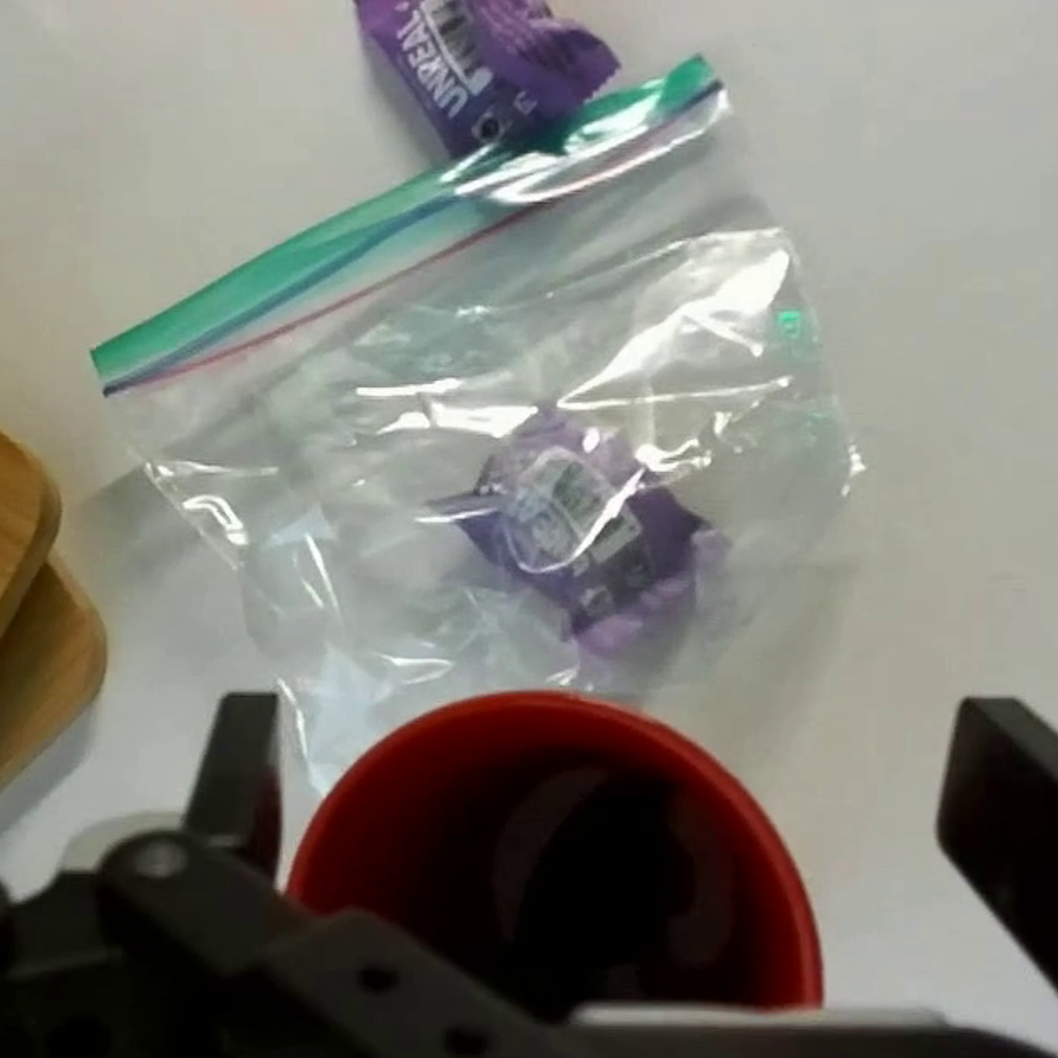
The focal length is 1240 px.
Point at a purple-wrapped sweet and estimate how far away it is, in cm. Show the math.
Location: (571, 516)
Endpoints: (502, 447), (673, 614)
Apparent size = sqrt((673 - 502)^2 + (614 - 447)^2) = 239 px
Real size: about 5.9 cm
Distance = focal length * real size / apparent size = 1240 * 5.9 / 239 = 30.6 cm
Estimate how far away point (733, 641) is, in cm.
30.2
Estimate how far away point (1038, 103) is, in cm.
29.1
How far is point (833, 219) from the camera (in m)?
0.303
